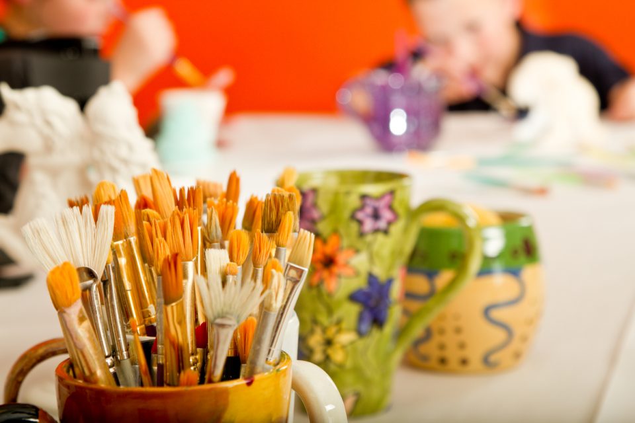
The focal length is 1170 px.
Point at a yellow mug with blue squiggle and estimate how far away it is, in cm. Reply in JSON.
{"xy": [483, 300], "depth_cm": 78.6}
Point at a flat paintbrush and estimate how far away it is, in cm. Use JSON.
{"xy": [292, 289], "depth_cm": 50.4}
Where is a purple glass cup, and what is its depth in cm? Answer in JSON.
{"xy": [395, 108], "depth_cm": 158.1}
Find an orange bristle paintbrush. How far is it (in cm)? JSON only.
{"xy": [132, 266], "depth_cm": 52.8}
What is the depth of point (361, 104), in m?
1.605
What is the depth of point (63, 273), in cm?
47.2
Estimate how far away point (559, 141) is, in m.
1.550
